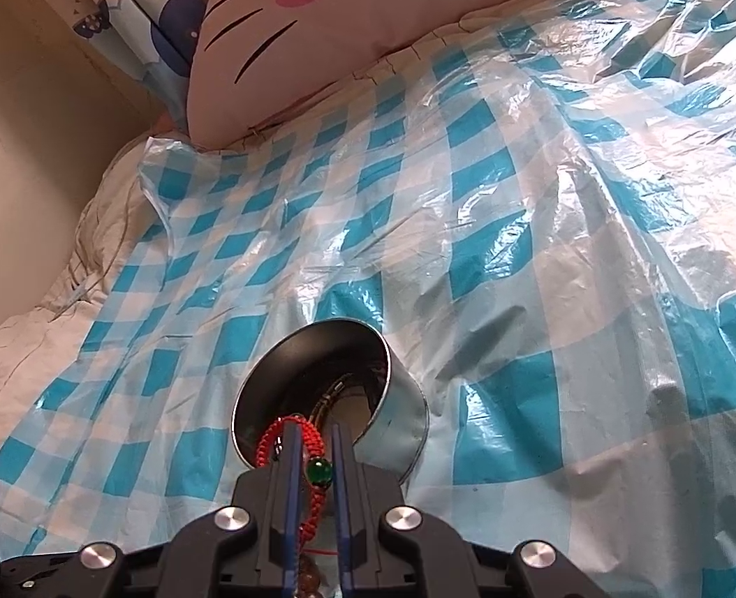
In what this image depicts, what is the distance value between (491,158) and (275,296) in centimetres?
22.1

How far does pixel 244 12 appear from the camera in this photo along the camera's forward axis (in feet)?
2.247

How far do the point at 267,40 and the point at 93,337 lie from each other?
617 millimetres

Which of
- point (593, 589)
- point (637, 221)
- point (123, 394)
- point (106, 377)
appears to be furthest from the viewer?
point (106, 377)

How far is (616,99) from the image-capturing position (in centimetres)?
31.3

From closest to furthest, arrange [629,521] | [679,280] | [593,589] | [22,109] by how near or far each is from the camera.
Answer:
[593,589]
[629,521]
[679,280]
[22,109]

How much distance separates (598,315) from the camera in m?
0.168

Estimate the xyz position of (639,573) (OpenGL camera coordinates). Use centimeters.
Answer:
(9.8, -9.0, -10.3)

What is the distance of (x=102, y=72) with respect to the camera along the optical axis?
3.323 ft

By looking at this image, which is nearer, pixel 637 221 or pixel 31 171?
pixel 637 221

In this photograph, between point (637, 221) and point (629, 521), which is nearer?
point (629, 521)

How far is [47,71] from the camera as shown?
848mm

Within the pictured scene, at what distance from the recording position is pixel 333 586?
0.557 ft

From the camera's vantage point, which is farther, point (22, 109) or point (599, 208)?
point (22, 109)

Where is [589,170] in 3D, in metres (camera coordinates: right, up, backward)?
(0.132, 0.077, -0.223)

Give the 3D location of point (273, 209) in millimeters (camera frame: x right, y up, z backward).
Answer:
(-127, 124, -571)

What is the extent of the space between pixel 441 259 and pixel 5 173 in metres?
1.027

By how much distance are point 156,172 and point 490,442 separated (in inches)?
28.51

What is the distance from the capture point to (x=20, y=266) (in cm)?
71.2

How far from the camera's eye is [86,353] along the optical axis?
0.490 m

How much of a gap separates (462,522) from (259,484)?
0.112 metres

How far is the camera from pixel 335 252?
1.224 feet

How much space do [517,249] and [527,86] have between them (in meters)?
0.244
